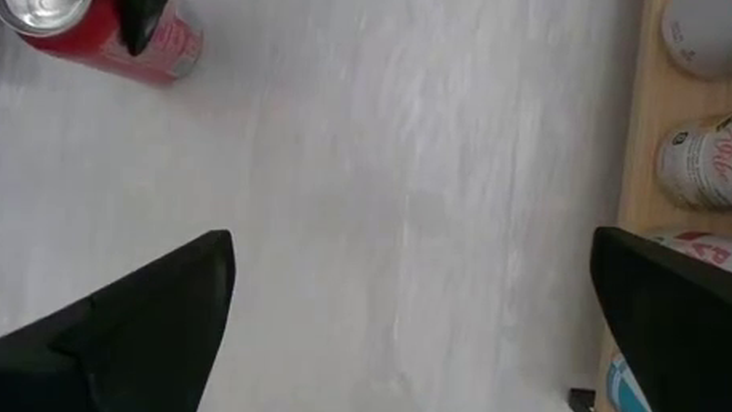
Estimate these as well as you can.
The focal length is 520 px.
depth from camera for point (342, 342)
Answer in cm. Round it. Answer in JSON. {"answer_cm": 37}
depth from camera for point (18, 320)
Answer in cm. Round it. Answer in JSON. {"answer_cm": 36}
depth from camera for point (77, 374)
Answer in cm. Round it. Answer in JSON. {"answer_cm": 6}
